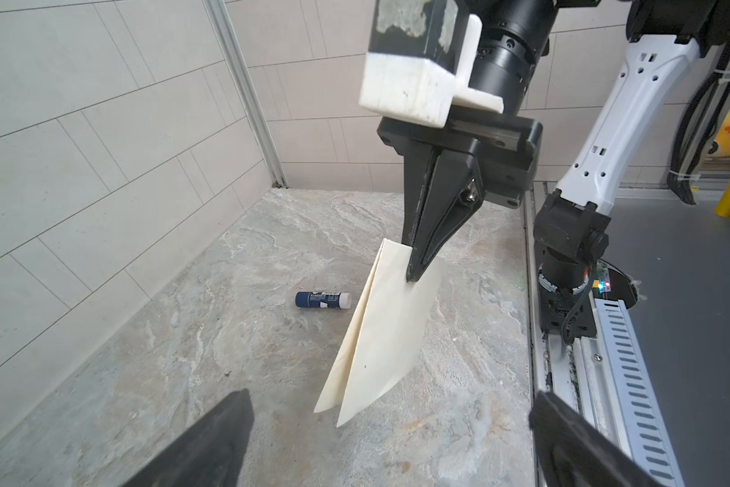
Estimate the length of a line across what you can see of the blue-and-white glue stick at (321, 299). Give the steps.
True size ≈ 9.9 cm
Edge pixels: (295, 299), (349, 300)
Size in pixels = √((349 − 295)² + (300 − 299)²) = 54 px
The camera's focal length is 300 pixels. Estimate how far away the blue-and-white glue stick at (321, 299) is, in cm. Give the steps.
Distance from the camera = focal length × true size / size in pixels = 300 × 9.9 / 54 = 55.0 cm
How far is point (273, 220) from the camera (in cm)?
78.9
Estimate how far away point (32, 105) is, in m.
0.469
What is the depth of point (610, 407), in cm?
36.4
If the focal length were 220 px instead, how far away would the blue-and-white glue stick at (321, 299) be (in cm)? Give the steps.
Distance from the camera = focal length × true size / size in pixels = 220 × 9.9 / 54 = 40.3 cm
